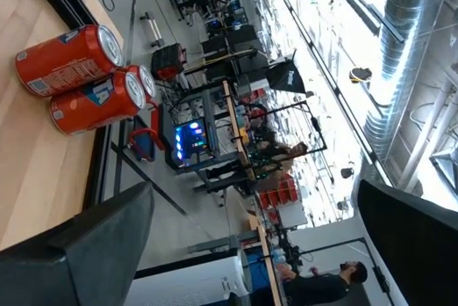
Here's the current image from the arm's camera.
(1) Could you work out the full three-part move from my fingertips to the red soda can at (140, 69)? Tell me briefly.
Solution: That's 6 inches to the left, 0 inches up and 14 inches forward.
